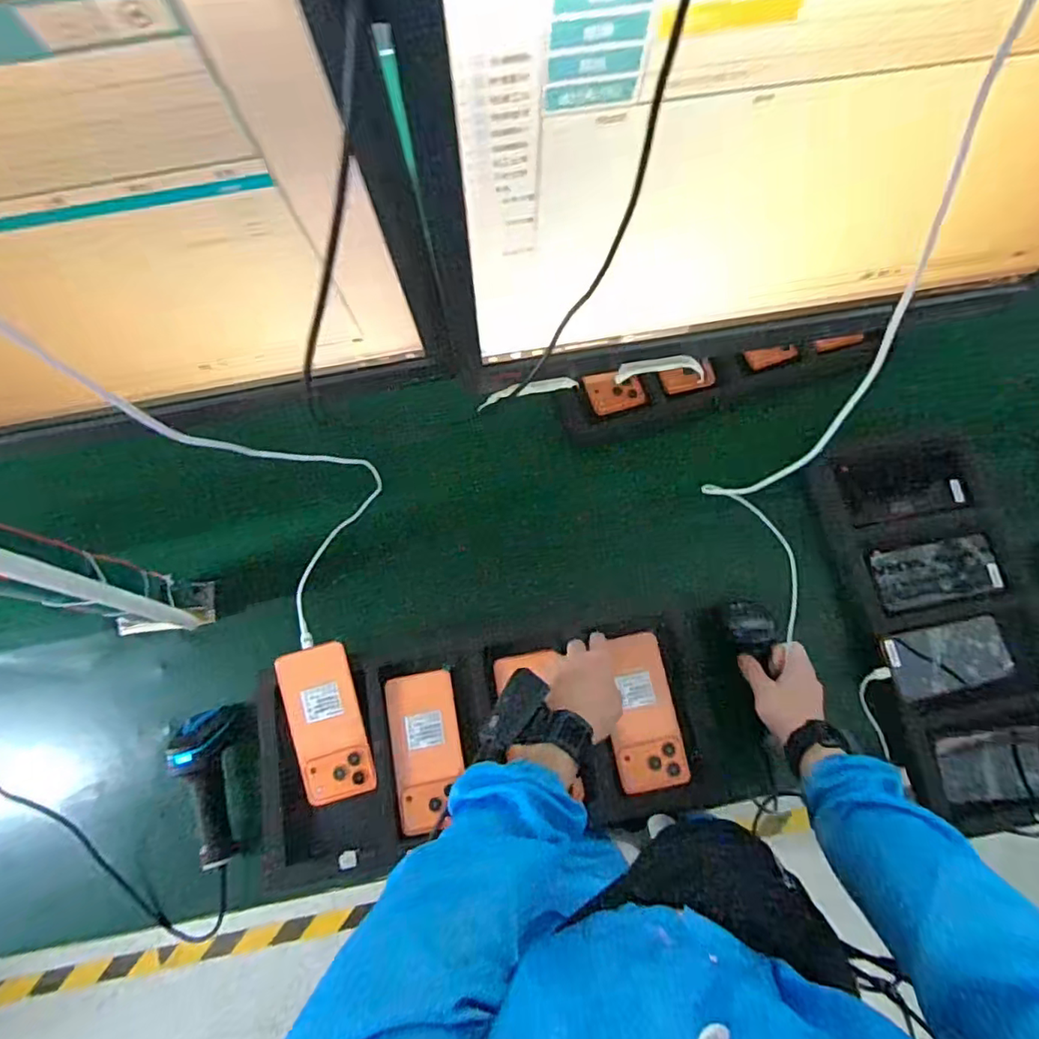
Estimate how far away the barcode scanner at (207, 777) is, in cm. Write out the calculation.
Edge pixels: (215, 708), (203, 871)
Real span ≈ 19.0 cm
Span in the image = √((215 - 203)² + (871 - 708)²) = 163 px
Focal length ≈ 580 px
Distance = focal length × real span / span in the image = 580 × 19.0 / 163 = 67.6 cm
